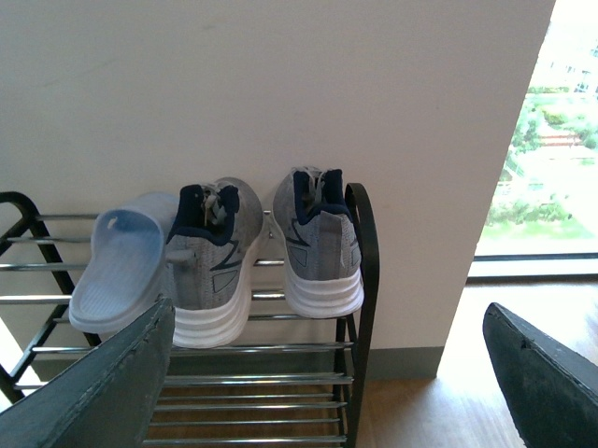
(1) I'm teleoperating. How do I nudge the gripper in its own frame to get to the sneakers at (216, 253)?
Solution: Left 0.083 meters / down 0.117 meters / forward 0.202 meters
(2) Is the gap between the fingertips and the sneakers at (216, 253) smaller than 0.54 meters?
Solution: Yep
